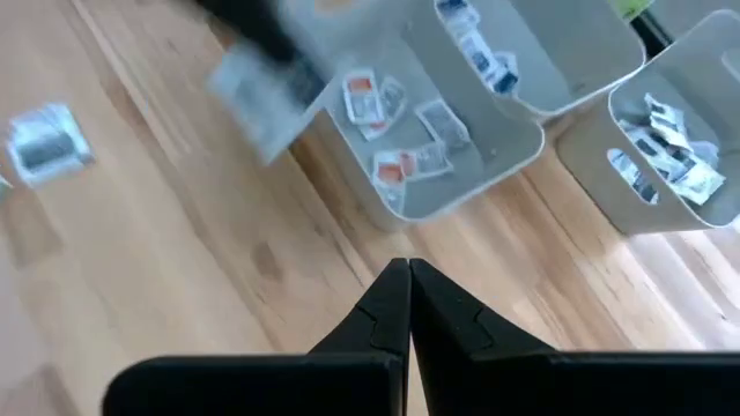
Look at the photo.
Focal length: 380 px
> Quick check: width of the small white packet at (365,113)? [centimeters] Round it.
3 cm
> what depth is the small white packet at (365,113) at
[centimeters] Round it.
33 cm
